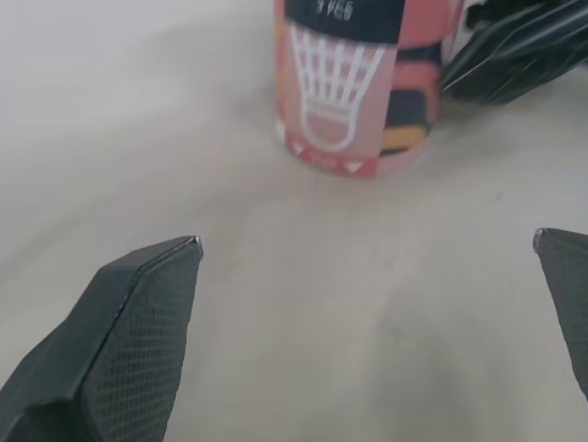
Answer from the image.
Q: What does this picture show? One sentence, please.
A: A red and dark blue cylindrical container with a shuttlecock printed on it stands on a pale surface, seen between two dark, textured gripper fingers.
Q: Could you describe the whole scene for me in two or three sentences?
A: The view looks out over a plain, pale surface, with a dark, textured gripper finger at each side of the frame. Near the top stands a reddish cylinder with dark blue areas and a white shuttlecock design, slightly out of focus. Beside it on the right is a shiny black object that is partly cut off by the edge of the picture.
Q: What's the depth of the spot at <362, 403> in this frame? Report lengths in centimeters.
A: 11.5 cm.
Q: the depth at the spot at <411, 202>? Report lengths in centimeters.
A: 17.1 cm or so.
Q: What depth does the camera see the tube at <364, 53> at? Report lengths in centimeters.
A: It's roughly 14.9 cm from the lens.
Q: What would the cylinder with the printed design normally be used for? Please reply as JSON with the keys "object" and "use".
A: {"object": "cylindrical container with a shuttlecock picture", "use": "storing and carrying badminton shuttlecocks"}
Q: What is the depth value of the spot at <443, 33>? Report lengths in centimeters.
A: Its depth is about 15.2 cm.
